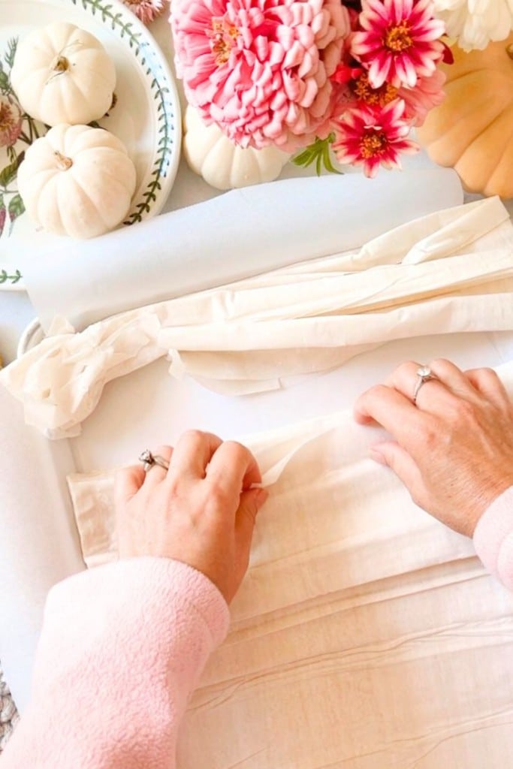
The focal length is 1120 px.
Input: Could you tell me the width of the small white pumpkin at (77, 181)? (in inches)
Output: ~3.1 inches
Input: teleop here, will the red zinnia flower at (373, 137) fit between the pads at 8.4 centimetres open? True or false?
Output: True
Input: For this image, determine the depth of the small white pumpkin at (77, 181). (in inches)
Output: ~29.0 inches
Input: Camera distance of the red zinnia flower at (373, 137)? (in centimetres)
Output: ~64.1 centimetres
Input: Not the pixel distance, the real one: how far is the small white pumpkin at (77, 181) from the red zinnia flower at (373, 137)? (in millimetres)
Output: ~208 millimetres
